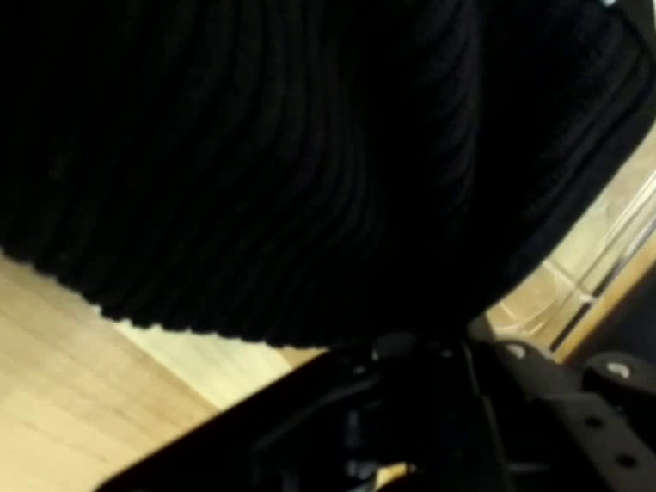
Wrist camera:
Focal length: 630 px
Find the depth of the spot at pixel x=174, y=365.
about 20.6 cm
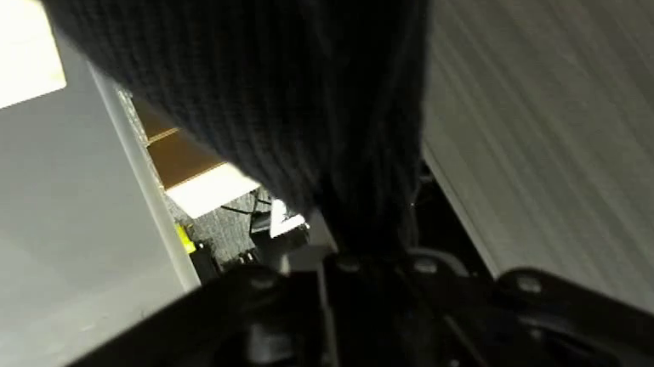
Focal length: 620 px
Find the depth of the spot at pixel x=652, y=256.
about 36.9 cm
